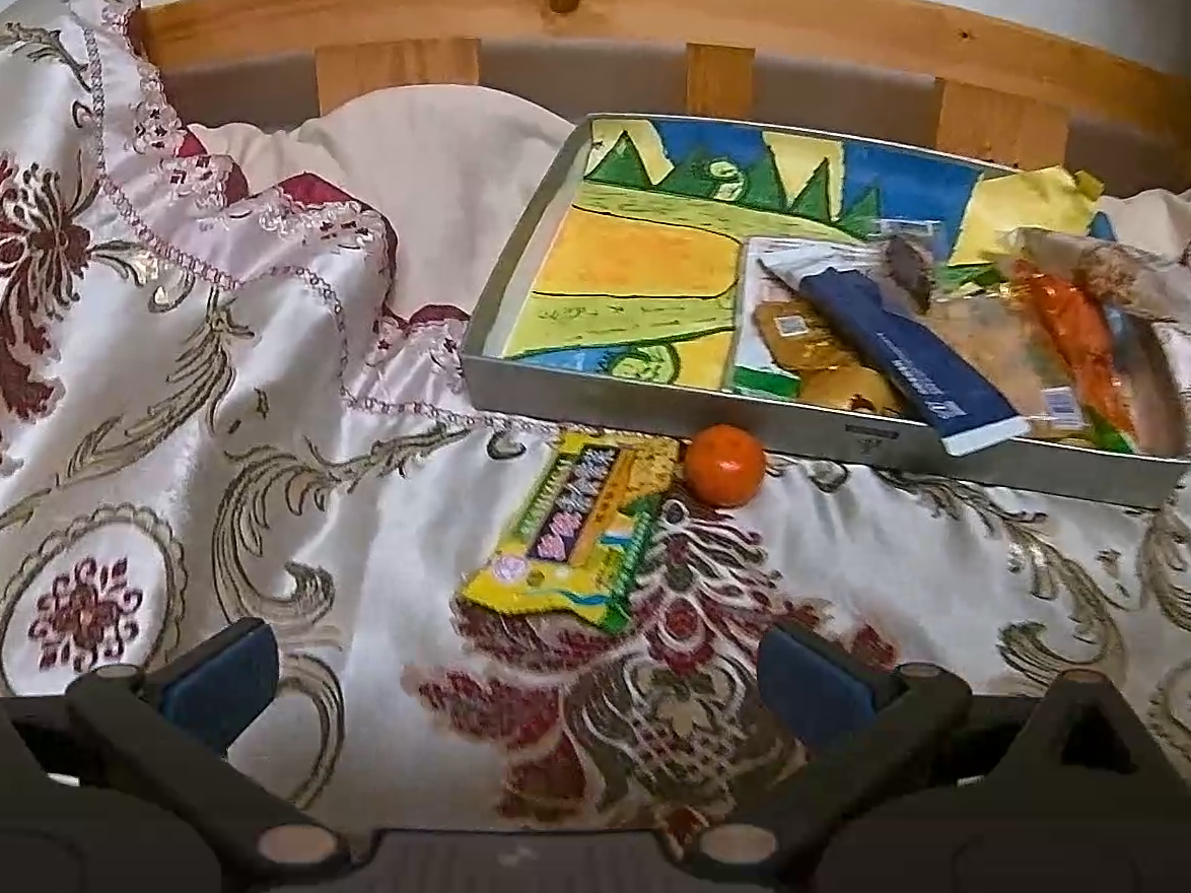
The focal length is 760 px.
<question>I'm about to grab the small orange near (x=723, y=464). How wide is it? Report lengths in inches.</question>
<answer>About 1.4 inches, judging by the image.</answer>
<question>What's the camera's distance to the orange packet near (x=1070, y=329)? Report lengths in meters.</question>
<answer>The orange packet near (x=1070, y=329) sits about 0.297 meters away.</answer>
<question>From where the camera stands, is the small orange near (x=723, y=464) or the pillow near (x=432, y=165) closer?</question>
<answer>The small orange is closer to the camera.</answer>
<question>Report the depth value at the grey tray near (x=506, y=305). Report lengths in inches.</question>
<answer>15.3 inches or so.</answer>
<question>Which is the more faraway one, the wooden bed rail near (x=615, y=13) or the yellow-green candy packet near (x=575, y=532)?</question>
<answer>Farther: the wooden bed rail</answer>
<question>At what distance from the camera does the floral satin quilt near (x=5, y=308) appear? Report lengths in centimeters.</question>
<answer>Maybe 27.4 centimeters.</answer>
